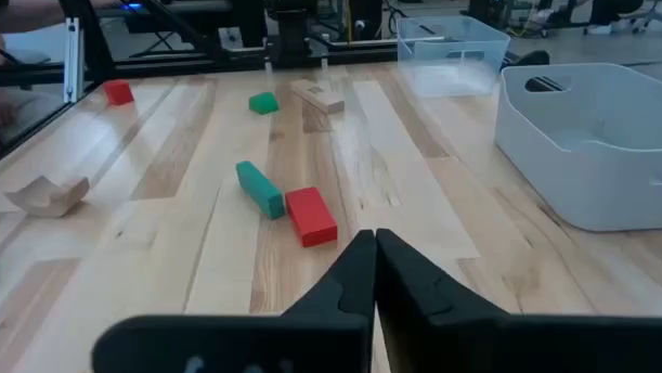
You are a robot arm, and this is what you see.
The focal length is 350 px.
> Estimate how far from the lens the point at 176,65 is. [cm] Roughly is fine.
About 67 cm.
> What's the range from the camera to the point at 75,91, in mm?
About 582 mm.
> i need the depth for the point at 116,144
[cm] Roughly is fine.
About 45 cm.
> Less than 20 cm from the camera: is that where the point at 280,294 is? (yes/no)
No.
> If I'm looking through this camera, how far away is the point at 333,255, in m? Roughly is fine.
About 0.28 m.
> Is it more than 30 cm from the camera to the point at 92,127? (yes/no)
Yes.
